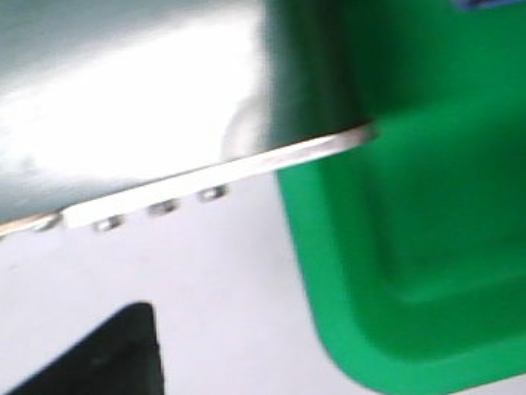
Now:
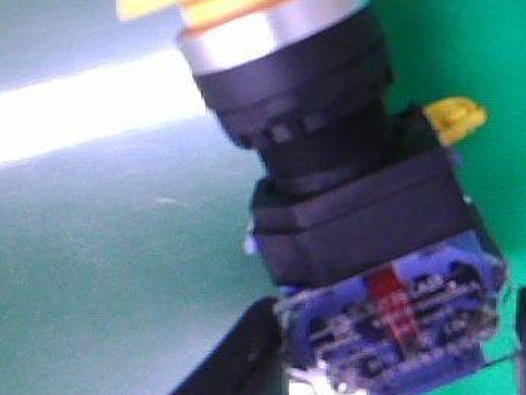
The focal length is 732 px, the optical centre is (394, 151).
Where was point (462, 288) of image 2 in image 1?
moved
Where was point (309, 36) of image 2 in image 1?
out of view
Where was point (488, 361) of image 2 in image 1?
on the gripper
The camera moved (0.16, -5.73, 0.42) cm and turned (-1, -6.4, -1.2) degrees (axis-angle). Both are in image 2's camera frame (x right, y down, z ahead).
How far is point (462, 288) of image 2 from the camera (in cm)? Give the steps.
Same point in image 1: it moved, so can't triangulate
Estimated depth ≈ 10.4 cm
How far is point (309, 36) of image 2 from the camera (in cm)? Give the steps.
Same point in image 1: out of view, so can't triangulate
Estimated depth ≈ 9.5 cm
